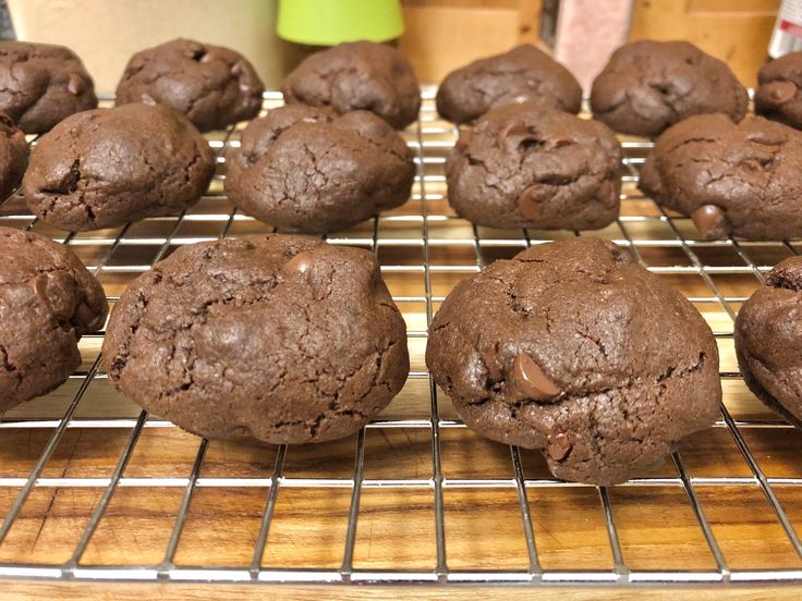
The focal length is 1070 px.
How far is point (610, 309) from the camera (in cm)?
22.8
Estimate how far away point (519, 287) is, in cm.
24.2
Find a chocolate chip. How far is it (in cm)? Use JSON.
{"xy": [532, 379], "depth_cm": 22.1}
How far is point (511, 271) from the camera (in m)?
0.249
